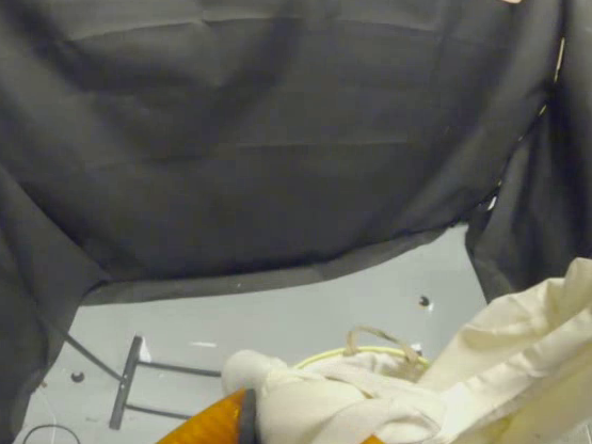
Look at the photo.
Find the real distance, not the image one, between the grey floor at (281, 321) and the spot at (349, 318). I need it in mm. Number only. 257
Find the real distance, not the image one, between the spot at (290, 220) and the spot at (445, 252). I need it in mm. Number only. 822
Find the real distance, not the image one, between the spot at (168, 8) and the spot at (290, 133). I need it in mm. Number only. 482
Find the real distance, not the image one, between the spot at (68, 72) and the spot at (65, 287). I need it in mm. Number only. 840
